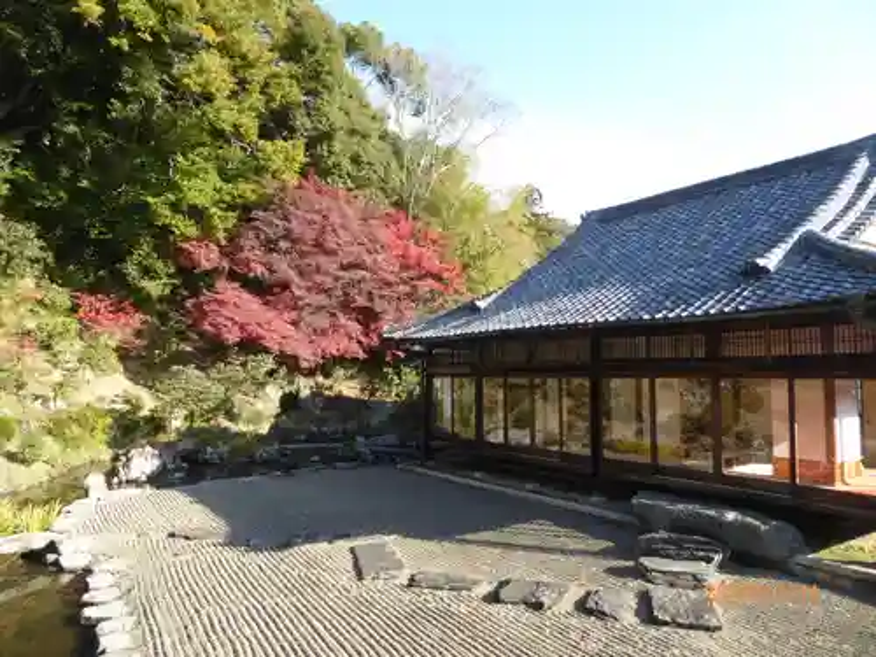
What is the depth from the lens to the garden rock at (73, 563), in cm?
787.9
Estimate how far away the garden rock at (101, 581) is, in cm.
684.6
